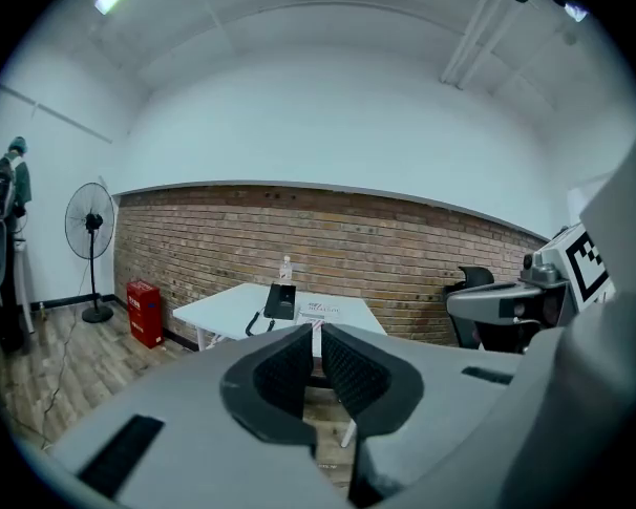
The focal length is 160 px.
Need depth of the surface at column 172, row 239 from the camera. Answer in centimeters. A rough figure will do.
Around 112 centimeters
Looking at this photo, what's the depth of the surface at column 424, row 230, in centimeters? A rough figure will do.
Around 98 centimeters
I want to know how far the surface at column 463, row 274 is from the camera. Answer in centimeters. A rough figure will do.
Around 97 centimeters
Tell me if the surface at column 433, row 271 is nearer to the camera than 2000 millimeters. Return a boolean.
True
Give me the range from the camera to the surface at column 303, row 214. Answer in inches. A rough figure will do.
Around 41 inches
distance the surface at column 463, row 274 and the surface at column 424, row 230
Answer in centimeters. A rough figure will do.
Around 49 centimeters
